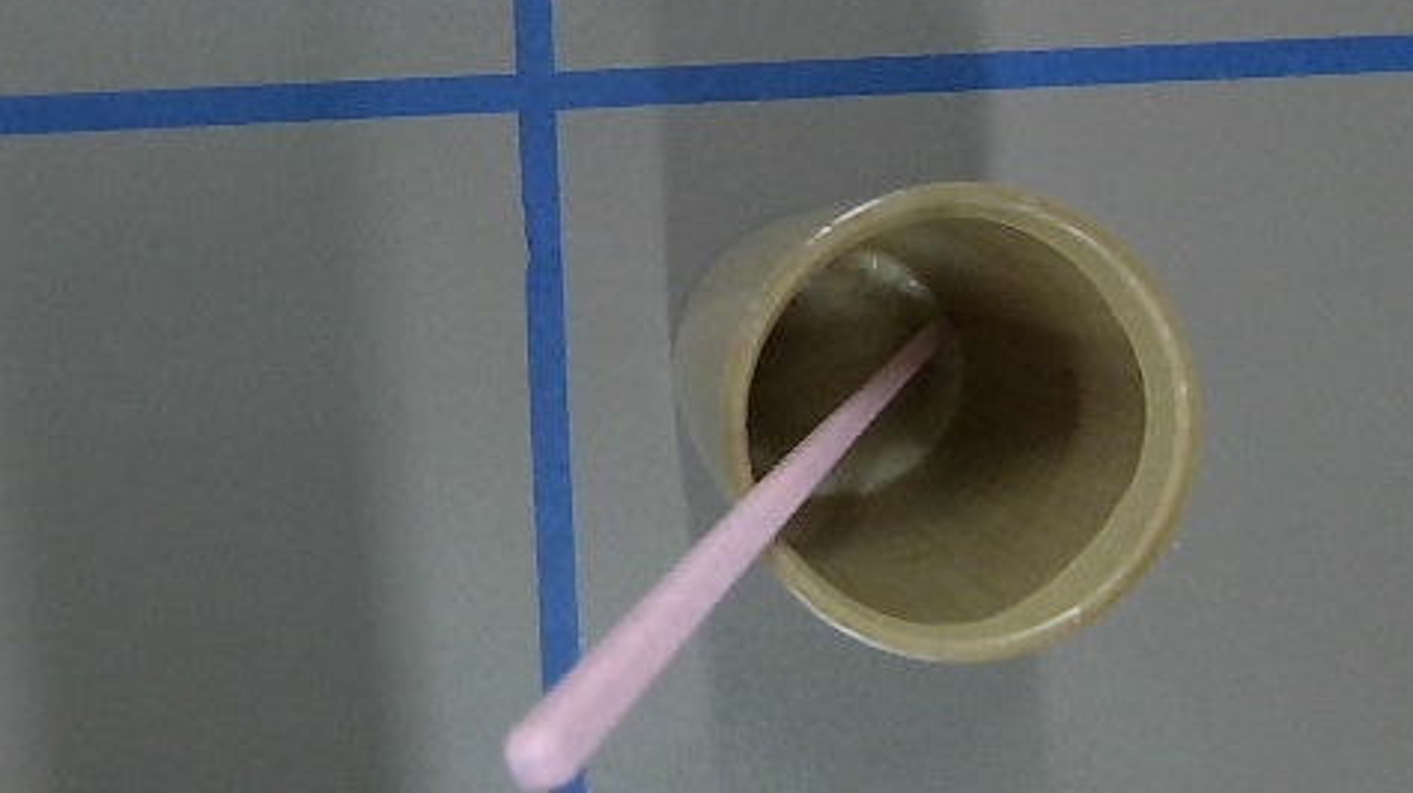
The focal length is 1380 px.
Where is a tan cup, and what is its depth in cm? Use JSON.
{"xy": [1009, 499], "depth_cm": 28.4}
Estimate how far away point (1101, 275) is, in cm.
23.4
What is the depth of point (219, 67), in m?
0.354
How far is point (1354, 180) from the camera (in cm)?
35.9
